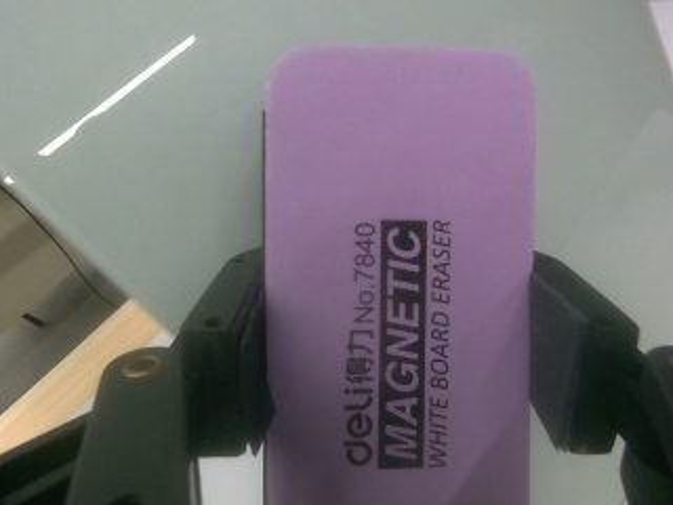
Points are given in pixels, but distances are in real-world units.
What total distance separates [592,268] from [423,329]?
12.3 cm

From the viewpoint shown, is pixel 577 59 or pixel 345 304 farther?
pixel 577 59

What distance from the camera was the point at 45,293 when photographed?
1.220 m

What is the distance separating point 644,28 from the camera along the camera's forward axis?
0.601 ft

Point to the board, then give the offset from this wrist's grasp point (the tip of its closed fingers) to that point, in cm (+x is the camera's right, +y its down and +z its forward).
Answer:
(162, 158), offset (-5.4, -3.0, -0.2)

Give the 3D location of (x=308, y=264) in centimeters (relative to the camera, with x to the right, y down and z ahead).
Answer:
(-0.5, 0.2, 7.7)

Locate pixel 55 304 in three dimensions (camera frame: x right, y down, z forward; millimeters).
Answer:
(-732, 135, 1200)

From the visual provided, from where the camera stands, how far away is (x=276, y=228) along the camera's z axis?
78 millimetres

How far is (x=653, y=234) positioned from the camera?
0.192 m

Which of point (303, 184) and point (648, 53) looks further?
point (648, 53)

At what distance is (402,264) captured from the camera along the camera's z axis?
0.077 meters

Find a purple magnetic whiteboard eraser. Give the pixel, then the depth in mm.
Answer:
[400, 293], 77 mm

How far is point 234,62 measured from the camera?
0.385 feet

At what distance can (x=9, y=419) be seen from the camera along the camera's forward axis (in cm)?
37.8

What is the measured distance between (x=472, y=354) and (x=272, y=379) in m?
0.035

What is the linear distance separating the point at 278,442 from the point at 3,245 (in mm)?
1334

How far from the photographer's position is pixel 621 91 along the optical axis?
17.7 cm

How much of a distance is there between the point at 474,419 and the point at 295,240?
4.3 centimetres

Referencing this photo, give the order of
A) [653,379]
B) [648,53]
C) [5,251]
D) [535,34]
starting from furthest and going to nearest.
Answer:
[5,251]
[648,53]
[535,34]
[653,379]
